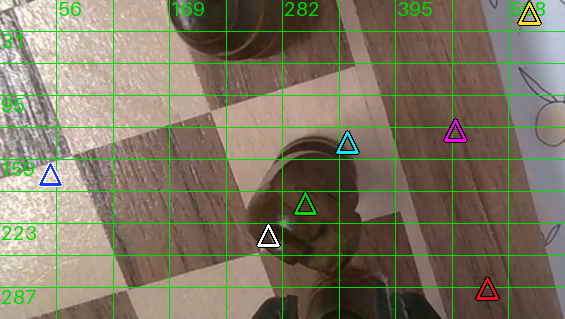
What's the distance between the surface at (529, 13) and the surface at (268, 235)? Roughly 8.6cm
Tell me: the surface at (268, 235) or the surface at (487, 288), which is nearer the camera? The surface at (268, 235)
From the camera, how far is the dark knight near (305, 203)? Roughly 7.9cm
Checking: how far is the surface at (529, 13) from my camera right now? Roughly 12.1cm
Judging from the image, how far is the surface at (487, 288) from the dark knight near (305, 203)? Roughly 5.6cm
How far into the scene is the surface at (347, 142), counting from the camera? Roughly 10.9cm
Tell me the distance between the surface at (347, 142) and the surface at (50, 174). Roughly 6.1cm
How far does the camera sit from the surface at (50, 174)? Roughly 11.8cm
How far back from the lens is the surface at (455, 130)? Roughly 10.6cm
